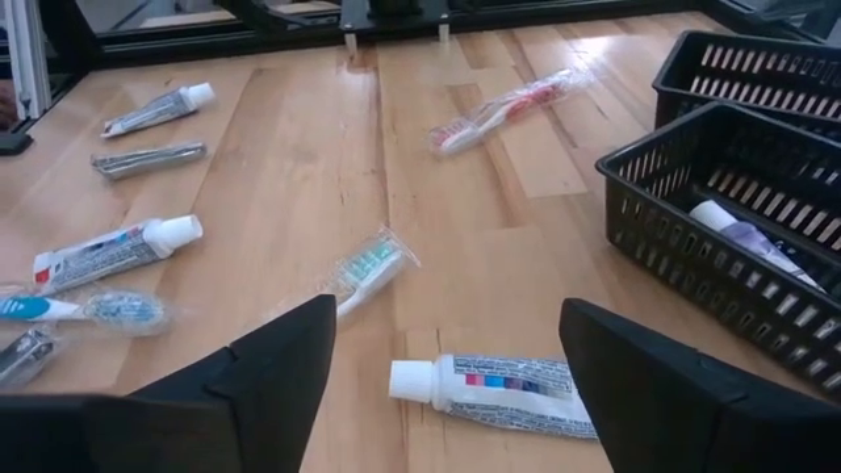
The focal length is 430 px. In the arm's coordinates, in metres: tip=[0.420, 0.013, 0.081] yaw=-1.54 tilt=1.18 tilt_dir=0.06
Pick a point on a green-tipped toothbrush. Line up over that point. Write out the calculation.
Green-tipped toothbrush: pixel (371, 268)
Where the gripper would land: (459, 452)
Gap right in the picture: about -0.041 m
Gap up in the picture: about 0.089 m
Picture right, in the arm's axes = (cos(yaw), sin(yaw)) = (cos(-1.54), sin(-1.54)) = (0.031, -1.000)
Picture up, in the arm's axes = (-sin(yaw), cos(yaw)) = (1.000, 0.031)
Move = gap right * picture right + gap up * picture up = -0.041 * (0.031, -1.000) + 0.089 * (1.000, 0.031) = (0.088, 0.044) m
New position = tip + move = (0.420, 0.013) + (0.088, 0.044) = (0.508, 0.057) m
Distance to move = sqrt(0.088^2 + 0.044^2) = 0.098 m
Lined up before moving (within 0.02 m)? 0.098 >= 0.02, so no
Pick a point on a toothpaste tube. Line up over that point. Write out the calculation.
Toothpaste tube: pixel (493, 385)
Where the gripper would land: (459, 452)
Gap right in the picture: about 0.015 m
Gap up in the picture: about 0.020 m
Picture right, in the arm's axes = (cos(yaw), sin(yaw)) = (cos(-1.54), sin(-1.54)) = (0.031, -1.000)
Picture up, in the arm's axes = (-sin(yaw), cos(yaw)) = (1.000, 0.031)
Move = gap right * picture right + gap up * picture up = 0.015 * (0.031, -1.000) + 0.020 * (1.000, 0.031) = (0.020, -0.014) m
New position = tip + move = (0.420, 0.013) + (0.020, -0.014) = (0.440, -0.001) m
Distance to move = sqrt(0.020^2 + (-0.014)^2) = 0.024 m
Lined up before moving (within 0.02 m)? 0.024 >= 0.02, so no
